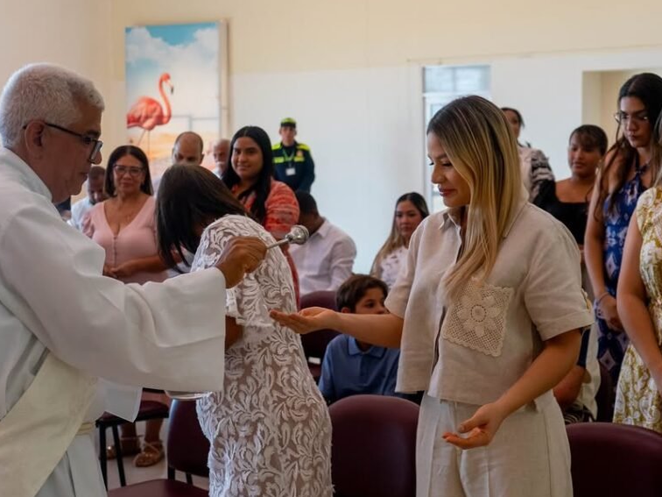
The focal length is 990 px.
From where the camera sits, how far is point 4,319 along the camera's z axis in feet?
5.67

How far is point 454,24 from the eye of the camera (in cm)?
905

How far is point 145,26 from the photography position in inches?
418

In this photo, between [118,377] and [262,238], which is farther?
[262,238]

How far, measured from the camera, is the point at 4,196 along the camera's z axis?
1.74m

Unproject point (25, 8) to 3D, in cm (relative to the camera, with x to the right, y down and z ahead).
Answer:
(-308, -242, 1000)

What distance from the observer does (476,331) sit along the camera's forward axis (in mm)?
2013

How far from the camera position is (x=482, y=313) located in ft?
6.60

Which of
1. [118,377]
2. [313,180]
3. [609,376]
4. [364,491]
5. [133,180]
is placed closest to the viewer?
[118,377]

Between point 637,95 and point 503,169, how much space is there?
4.84 ft

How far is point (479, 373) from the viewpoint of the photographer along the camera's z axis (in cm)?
202

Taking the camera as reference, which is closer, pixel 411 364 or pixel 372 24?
pixel 411 364

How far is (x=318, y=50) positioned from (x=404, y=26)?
96 centimetres

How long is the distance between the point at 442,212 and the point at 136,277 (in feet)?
9.03

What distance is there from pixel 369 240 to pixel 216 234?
7.45m

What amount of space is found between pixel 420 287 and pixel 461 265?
136 mm

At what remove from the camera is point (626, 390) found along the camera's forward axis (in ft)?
9.13

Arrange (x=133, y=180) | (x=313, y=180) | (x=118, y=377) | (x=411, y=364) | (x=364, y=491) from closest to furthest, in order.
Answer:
(x=118, y=377), (x=411, y=364), (x=364, y=491), (x=133, y=180), (x=313, y=180)

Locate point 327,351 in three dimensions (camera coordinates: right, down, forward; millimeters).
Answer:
(-12, 397, 3845)

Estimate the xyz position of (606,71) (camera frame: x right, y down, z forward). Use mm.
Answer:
(2372, -1524, 8565)

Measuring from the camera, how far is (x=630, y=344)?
2794 mm

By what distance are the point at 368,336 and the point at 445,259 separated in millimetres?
264
